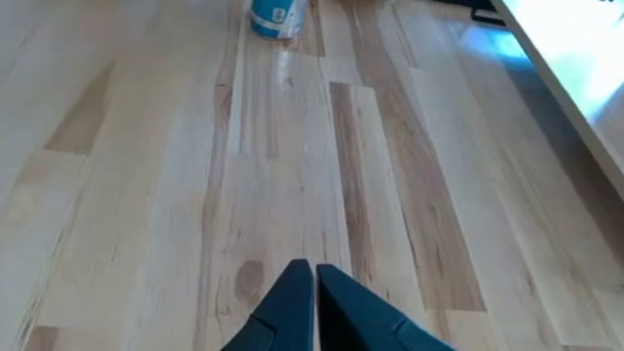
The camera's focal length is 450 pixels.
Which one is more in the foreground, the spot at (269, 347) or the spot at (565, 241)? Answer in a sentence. Between the spot at (565, 241) and the spot at (269, 347), the nearer to the camera turns out to be the spot at (269, 347).
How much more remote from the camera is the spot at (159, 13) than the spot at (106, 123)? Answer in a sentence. The depth offset of the spot at (159, 13) relative to the spot at (106, 123) is 12.1 cm.
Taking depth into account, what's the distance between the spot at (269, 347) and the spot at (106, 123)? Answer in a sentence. The real-world distance between the spot at (269, 347) and the spot at (106, 123) is approximately 31.0 cm.
